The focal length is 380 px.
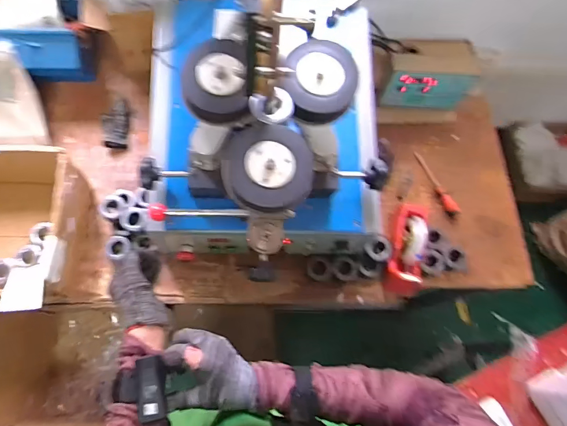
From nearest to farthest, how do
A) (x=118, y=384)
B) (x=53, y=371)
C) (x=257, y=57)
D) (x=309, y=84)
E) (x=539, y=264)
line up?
1. (x=118, y=384)
2. (x=257, y=57)
3. (x=309, y=84)
4. (x=53, y=371)
5. (x=539, y=264)

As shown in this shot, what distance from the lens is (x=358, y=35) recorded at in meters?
0.90

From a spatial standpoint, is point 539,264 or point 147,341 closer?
point 147,341

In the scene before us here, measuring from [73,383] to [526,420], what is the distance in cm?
111.8

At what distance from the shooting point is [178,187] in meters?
0.77

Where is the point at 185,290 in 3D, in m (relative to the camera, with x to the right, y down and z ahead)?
(-0.242, 0.190, 0.908)

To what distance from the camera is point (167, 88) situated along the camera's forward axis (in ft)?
2.67

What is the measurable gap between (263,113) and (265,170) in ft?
0.32

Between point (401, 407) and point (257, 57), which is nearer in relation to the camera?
point (401, 407)

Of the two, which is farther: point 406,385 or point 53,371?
point 53,371

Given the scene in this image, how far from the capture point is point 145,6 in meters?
0.94

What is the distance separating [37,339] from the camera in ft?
3.15

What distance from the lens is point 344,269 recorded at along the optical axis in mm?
927

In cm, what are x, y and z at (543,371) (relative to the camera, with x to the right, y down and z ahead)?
(55.8, 34.3, 87.6)

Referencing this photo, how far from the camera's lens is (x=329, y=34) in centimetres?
89.8

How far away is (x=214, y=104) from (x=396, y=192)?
24.01 inches

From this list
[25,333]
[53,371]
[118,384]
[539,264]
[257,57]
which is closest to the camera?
[118,384]

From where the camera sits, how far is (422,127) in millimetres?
1081

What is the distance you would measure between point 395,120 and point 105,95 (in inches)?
33.01

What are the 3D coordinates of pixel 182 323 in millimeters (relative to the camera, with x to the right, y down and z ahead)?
(-390, 427, 1420)

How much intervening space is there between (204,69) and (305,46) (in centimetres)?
17.3

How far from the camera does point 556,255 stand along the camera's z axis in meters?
1.65

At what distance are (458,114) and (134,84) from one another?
3.091 ft
